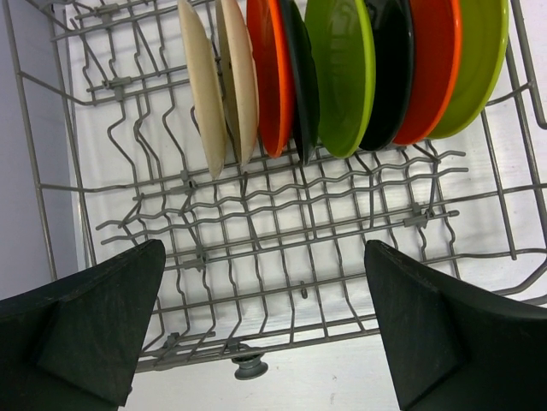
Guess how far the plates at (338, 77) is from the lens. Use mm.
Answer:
263
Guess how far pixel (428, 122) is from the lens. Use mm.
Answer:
249
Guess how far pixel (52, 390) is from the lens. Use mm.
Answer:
78
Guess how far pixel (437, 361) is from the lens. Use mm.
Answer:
84
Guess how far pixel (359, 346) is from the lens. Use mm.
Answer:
350
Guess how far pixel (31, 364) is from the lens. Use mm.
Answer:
70
